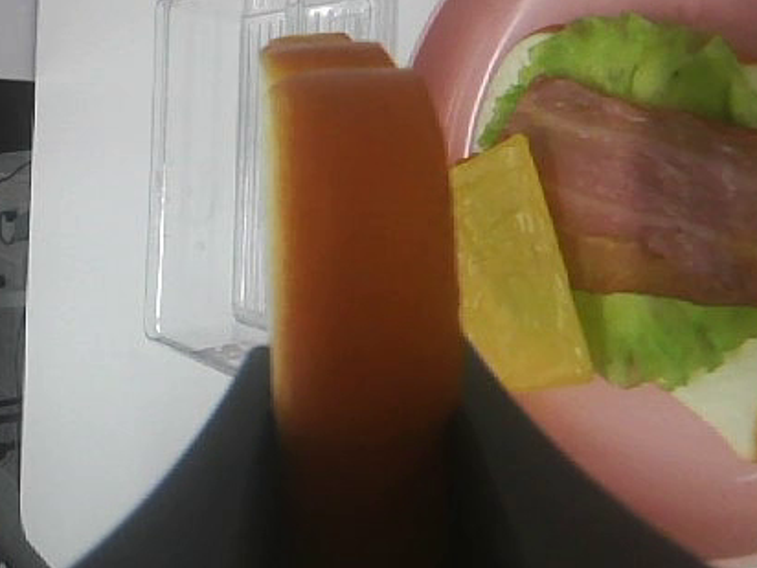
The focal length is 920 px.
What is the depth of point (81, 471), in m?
0.690
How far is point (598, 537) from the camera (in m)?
0.073
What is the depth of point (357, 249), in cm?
9.5
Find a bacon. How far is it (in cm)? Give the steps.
Location: (708, 203)
Endpoints: (692, 300), (730, 128)
Apparent span = √((730 - 692)² + (300 - 128)²) = 176 px
True span ≈ 4.8 cm
Depth = focal length × true span / apparent span = 920 × 4.8 / 176 = 25.1 cm
